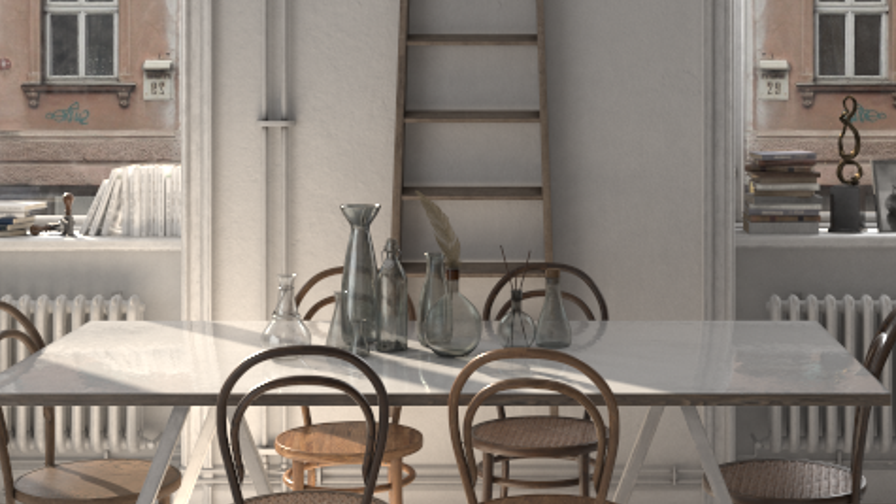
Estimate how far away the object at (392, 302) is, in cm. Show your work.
Edge pixels: (393, 238), (391, 352)
Actual size ~ 31.1 cm
Apparent size = sqrt((393 - 391)**2 + (352 - 238)**2) = 114 px
Focal length ~ 1670 px
Depth = focal length * actual size / apparent size = 1670 * 31.1 / 114 = 455.6 cm
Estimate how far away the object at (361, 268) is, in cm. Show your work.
Edge pixels: (358, 203), (358, 349)
Actual size ~ 40.7 cm
Apparent size = 349 - 203 = 146 px
Depth = focal length * actual size / apparent size = 1670 * 40.7 / 146 = 465.5 cm
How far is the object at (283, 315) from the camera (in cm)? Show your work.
Edge pixels: (286, 273), (286, 346)
Actual size ~ 19.4 cm
Apparent size = 346 - 273 = 73 px
Depth = focal length * actual size / apparent size = 1670 * 19.4 / 73 = 443.8 cm
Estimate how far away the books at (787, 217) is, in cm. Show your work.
Edge pixels: (745, 216), (821, 218)
Actual size ~ 27.3 cm
Apparent size = sqrt((821 - 745)**2 + (218 - 216)**2) = 76 px
Depth = focal length * actual size / apparent size = 1670 * 27.3 / 76 = 599.9 cm
